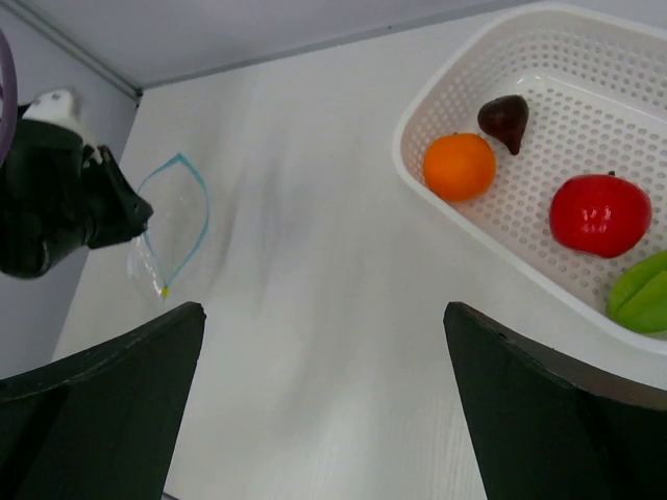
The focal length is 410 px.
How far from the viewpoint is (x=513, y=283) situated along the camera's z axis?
426mm

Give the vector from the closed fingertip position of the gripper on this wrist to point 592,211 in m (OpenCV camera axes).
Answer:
(0.228, -0.056, 0.200)

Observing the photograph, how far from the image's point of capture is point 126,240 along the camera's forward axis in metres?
0.43

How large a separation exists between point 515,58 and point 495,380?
1.560 feet

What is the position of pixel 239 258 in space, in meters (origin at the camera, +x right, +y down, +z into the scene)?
(-0.141, 0.008, 0.611)

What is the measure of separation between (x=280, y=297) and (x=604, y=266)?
0.38m

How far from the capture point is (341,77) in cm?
63.4

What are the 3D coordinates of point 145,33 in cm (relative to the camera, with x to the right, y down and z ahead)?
(-35.0, -40.9, 75.2)

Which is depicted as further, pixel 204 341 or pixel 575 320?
pixel 204 341

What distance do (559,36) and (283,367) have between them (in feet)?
1.61

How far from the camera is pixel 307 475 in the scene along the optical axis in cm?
46.3

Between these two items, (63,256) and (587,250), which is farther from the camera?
(587,250)

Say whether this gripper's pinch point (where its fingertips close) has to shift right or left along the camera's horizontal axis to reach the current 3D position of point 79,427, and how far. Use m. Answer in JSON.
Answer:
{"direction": "left", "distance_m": 0.043}

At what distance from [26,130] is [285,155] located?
38.4 cm

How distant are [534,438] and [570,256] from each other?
0.38 m

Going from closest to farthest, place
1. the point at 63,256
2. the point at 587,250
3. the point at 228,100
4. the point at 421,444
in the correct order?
1. the point at 63,256
2. the point at 587,250
3. the point at 421,444
4. the point at 228,100

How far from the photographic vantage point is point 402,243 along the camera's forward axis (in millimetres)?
498

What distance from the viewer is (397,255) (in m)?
0.50

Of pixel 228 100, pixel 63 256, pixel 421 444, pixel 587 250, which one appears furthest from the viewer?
pixel 228 100

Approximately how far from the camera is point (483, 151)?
42.0 centimetres

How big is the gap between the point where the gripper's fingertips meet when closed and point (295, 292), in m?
0.40

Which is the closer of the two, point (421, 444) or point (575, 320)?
point (575, 320)

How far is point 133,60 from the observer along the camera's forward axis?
84.0 centimetres

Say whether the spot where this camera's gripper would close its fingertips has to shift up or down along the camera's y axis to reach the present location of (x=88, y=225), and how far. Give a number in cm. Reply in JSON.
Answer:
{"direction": "up", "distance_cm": 4.5}

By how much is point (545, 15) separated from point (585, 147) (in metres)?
0.14

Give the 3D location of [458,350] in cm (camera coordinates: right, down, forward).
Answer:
(4.1, 3.2, 13.5)

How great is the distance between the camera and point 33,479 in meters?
0.07
